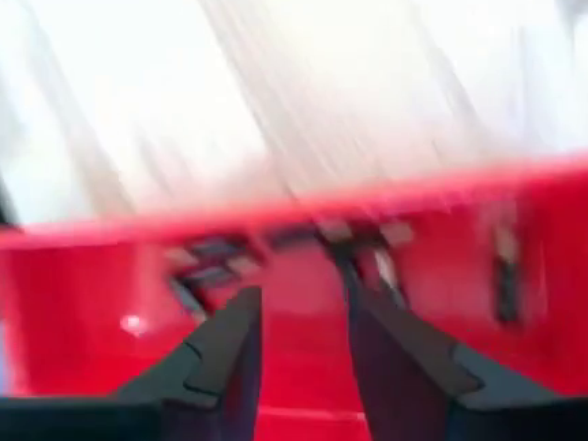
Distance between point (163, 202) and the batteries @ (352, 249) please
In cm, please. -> 11.3
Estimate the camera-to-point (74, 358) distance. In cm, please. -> 26.6
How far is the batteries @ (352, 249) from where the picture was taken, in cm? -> 21.8
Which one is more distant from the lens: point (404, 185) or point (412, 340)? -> point (404, 185)
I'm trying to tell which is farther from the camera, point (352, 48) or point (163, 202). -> point (163, 202)
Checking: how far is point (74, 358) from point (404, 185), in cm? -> 22.1
